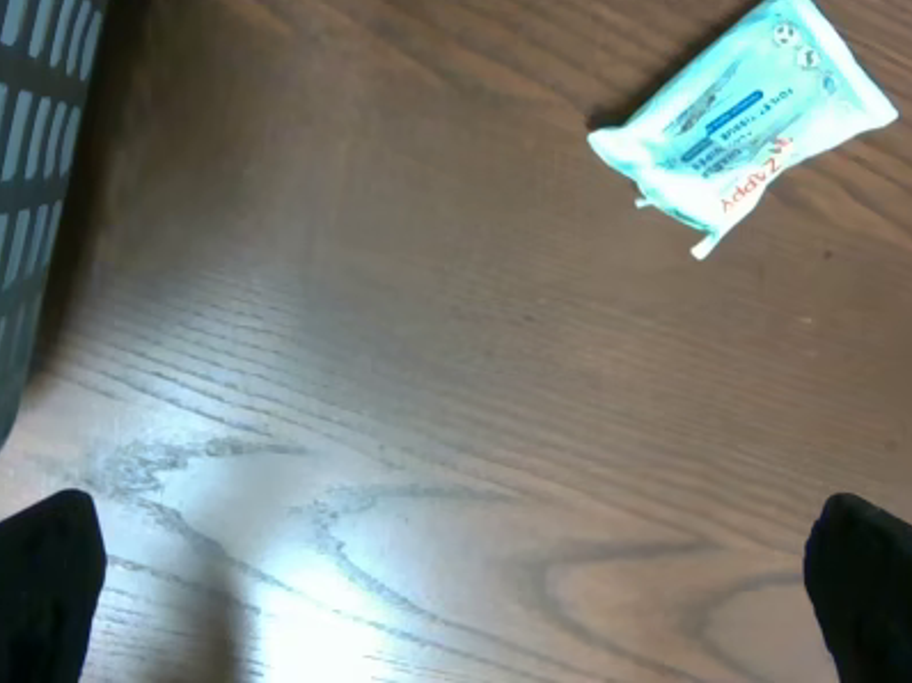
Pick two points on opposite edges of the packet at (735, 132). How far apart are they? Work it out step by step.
Actual size ≈ 12.6 cm
Opposite edges: (646, 206), (844, 42)
Size in pixels = √((844 - 646)² + (206 - 42)²) = 257 px
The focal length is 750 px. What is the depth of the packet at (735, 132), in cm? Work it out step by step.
Depth = focal length · actual size / size in pixels = 750 · 12.6 / 257 = 36.8 cm
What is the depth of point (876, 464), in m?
0.406
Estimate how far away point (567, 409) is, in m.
0.373
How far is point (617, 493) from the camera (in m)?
0.383
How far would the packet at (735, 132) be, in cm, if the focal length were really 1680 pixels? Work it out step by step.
Depth = focal length · actual size / size in pixels = 1680 · 12.6 / 257 = 82.4 cm
